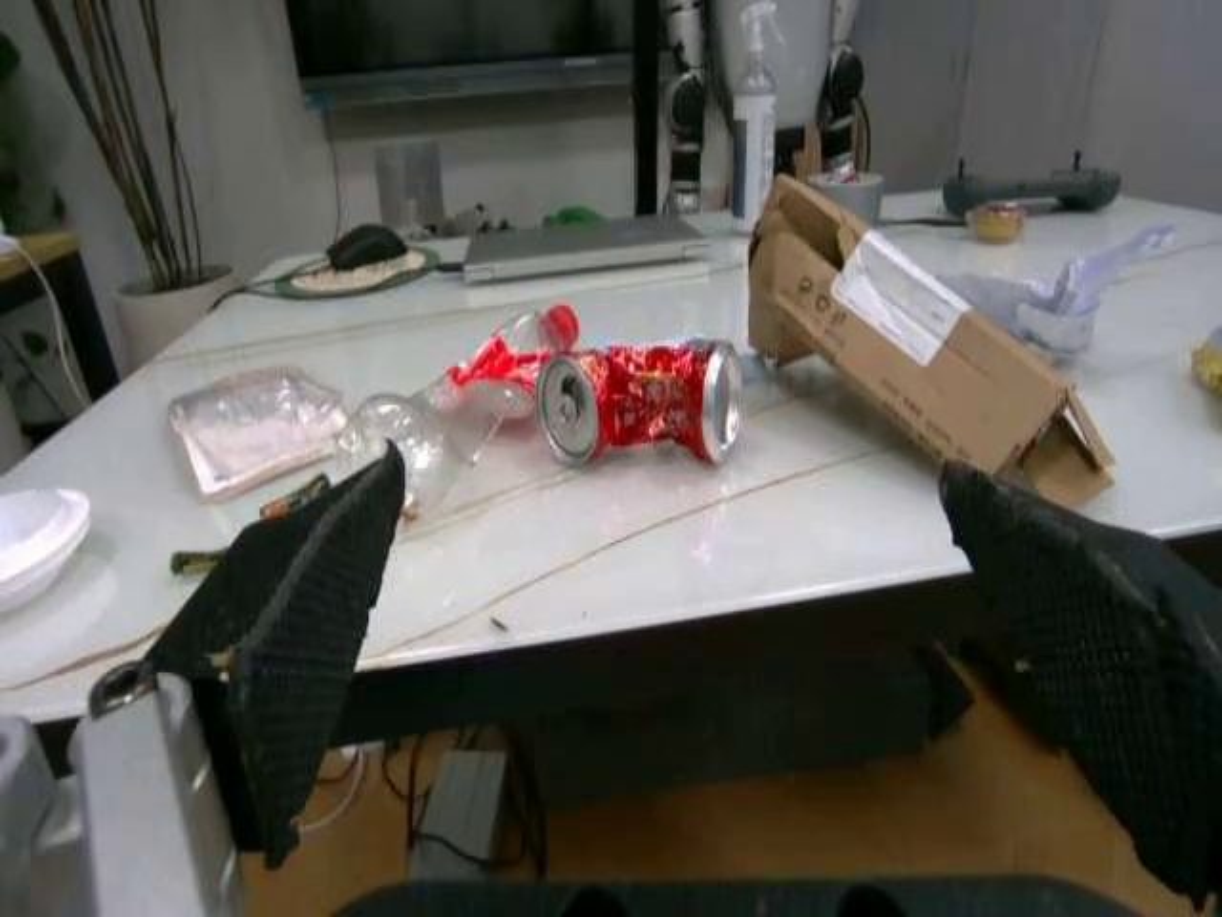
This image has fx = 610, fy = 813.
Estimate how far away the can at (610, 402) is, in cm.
39.3
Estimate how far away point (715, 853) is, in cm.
107.9
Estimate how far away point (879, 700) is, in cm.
116.9
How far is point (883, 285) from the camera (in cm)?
39.4
